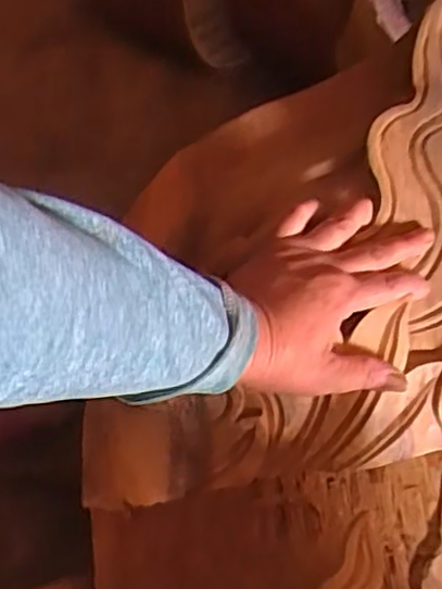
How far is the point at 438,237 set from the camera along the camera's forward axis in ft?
1.603

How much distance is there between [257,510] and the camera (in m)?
0.523

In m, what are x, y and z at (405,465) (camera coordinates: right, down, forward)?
(0.138, 0.128, 0.537)

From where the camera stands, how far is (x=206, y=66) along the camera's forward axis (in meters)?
0.901

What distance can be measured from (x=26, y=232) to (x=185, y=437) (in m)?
0.228

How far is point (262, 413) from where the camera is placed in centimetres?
46.2

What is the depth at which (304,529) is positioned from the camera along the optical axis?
20.32 inches

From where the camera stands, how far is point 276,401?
462 mm

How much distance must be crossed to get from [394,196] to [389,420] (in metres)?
0.145

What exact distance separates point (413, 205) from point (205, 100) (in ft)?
1.720

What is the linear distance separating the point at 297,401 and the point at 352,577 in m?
0.114

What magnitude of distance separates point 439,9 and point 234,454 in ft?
1.118

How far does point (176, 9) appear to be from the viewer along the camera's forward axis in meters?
0.800

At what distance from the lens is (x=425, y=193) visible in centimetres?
49.4

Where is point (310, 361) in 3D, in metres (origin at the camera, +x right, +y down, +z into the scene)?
(0.053, 0.040, 0.432)

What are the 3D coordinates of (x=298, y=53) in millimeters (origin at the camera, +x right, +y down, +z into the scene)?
(93, -285, 923)

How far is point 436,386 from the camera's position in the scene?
47.5 cm
